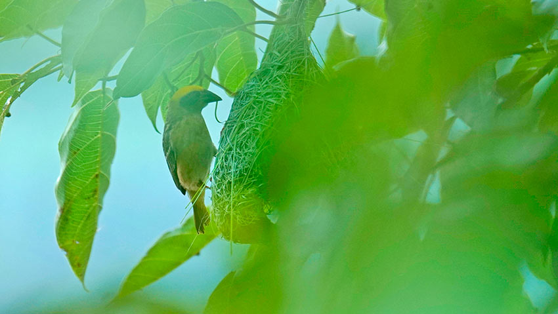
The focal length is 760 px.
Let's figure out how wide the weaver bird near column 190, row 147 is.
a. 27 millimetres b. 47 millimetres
b
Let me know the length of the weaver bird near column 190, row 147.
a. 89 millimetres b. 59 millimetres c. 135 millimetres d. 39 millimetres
c
